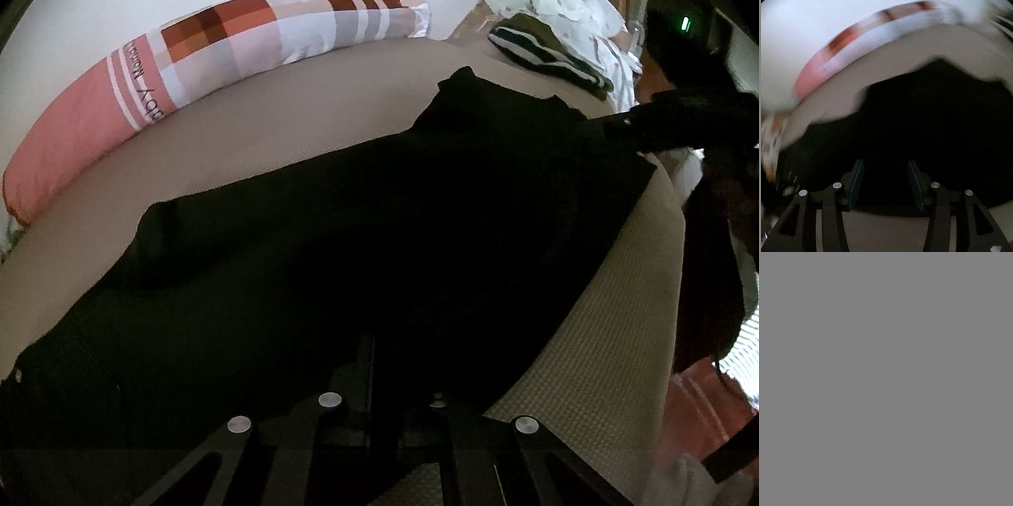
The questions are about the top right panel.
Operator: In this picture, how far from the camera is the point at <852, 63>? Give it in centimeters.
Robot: 51
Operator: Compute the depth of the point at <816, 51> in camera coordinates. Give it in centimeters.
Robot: 44
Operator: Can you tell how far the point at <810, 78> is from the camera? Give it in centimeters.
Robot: 49
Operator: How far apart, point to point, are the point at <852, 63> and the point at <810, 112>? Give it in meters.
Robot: 0.32
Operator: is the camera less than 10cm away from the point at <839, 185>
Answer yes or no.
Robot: Yes
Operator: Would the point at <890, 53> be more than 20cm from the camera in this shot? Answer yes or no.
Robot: Yes
